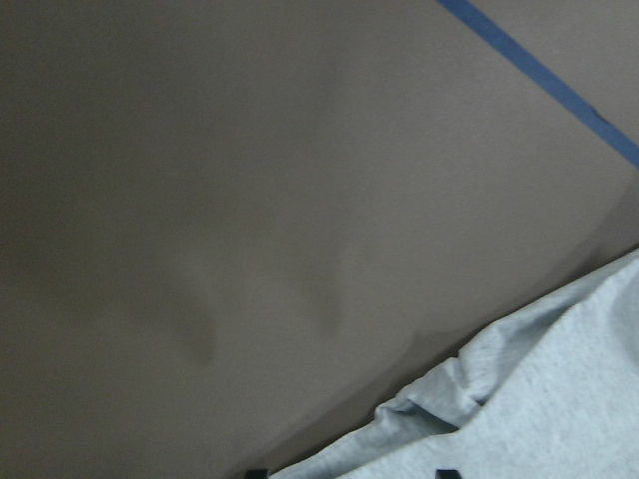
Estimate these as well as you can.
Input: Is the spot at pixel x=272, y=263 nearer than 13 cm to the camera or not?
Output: nope
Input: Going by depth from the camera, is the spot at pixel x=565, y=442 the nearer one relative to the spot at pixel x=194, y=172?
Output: nope
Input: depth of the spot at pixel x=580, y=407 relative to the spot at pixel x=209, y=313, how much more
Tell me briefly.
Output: 4.4 cm, approximately.
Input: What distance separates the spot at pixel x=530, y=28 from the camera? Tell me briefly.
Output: The spot at pixel x=530, y=28 sits about 22.4 cm away.
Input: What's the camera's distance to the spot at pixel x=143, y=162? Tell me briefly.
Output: The camera is 18.7 cm from the spot at pixel x=143, y=162.
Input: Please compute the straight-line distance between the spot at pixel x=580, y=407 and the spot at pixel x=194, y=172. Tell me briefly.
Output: Best guess: 22.7 cm.
